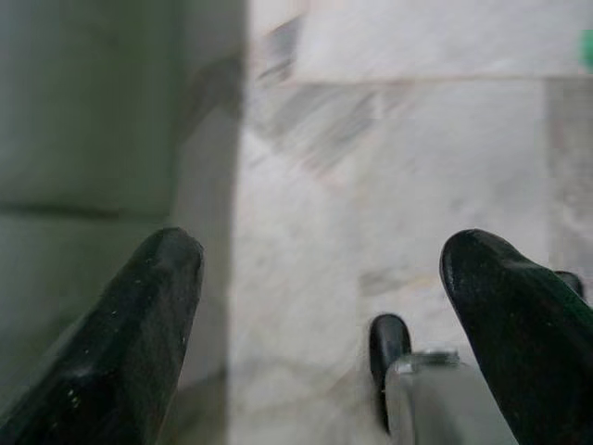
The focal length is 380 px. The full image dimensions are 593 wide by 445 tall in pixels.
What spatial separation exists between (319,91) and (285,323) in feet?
1.42

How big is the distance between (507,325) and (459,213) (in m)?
0.64

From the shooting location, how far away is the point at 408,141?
26.75 inches

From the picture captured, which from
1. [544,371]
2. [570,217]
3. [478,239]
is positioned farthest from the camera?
[570,217]

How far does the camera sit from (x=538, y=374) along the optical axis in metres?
0.07

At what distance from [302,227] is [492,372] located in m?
0.62

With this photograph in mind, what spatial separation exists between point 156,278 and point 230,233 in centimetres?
65.6

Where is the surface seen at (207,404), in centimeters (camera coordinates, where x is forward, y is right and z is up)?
(71.5, -17.0, -34.3)

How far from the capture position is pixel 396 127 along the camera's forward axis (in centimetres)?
68.3

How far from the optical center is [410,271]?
0.67 meters

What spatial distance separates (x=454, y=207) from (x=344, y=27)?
1.270 ft

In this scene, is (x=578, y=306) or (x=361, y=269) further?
(x=361, y=269)

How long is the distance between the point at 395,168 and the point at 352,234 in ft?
0.46

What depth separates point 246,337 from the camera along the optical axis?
70.7 cm

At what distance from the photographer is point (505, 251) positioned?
8.6 cm

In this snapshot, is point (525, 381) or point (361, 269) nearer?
point (525, 381)

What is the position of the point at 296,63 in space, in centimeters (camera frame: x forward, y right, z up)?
(72.0, -0.3, 30.1)

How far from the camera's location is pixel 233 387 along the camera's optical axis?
0.71 meters

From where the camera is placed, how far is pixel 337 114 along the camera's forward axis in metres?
0.70

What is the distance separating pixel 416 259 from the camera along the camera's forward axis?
66.9 centimetres

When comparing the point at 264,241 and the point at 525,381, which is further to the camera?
the point at 264,241

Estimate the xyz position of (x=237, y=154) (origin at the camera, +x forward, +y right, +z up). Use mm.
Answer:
(733, -116, 130)

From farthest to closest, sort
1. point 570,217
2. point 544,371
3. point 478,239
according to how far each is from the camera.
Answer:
1. point 570,217
2. point 478,239
3. point 544,371
